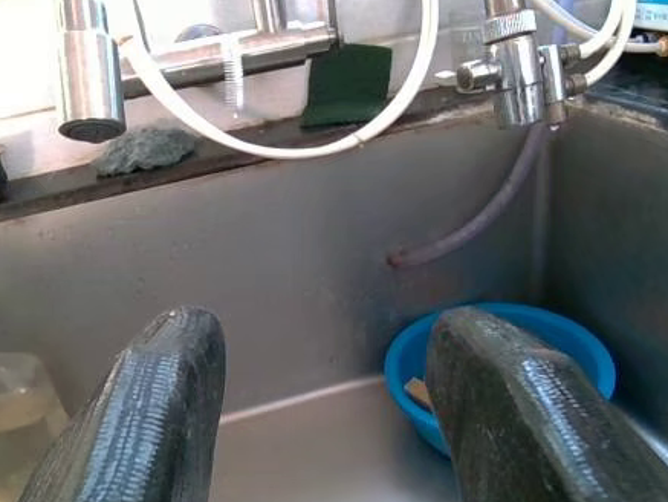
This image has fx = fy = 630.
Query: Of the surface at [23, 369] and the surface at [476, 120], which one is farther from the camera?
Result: surface at [476, 120]
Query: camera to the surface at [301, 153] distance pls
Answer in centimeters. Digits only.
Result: 42.2
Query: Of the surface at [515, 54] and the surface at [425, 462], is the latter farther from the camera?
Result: yes
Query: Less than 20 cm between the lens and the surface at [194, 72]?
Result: no
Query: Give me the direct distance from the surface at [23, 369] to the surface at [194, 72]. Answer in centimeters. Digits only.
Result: 23.8
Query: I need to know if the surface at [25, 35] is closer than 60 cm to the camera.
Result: yes
